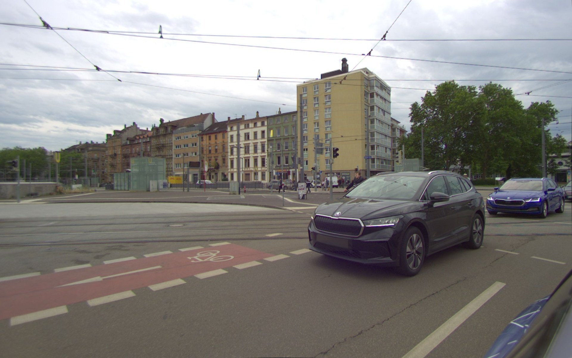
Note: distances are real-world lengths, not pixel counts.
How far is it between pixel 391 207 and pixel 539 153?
71494mm

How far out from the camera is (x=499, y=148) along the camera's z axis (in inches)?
2220

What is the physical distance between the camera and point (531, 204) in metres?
10.5

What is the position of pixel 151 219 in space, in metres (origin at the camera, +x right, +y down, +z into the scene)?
(-4.89, 1.59, 11.03)

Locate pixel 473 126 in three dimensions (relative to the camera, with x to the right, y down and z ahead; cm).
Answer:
(3418, -853, 5289)

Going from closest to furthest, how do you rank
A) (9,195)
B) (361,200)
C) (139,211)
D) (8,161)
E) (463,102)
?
(361,200), (139,211), (8,161), (9,195), (463,102)

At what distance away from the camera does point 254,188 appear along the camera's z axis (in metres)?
41.1

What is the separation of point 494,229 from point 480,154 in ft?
190

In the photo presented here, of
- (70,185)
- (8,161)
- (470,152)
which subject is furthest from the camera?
(470,152)

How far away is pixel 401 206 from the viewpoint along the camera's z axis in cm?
440

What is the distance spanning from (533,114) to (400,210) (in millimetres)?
68050

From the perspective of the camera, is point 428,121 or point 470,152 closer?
point 428,121

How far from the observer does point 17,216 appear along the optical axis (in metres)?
12.7

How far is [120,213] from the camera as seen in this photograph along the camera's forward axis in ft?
43.0

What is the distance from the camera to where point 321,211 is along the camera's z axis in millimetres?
5154

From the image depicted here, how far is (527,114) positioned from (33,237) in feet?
236

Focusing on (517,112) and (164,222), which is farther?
(517,112)

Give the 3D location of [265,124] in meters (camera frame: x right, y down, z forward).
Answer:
(-4.26, -12.35, 74.51)

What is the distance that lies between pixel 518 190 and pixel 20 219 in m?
19.4

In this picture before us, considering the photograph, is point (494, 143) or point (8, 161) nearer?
point (8, 161)

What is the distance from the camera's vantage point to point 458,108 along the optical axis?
168 feet

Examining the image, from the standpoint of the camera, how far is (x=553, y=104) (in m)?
60.4

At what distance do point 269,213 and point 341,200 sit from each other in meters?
7.98
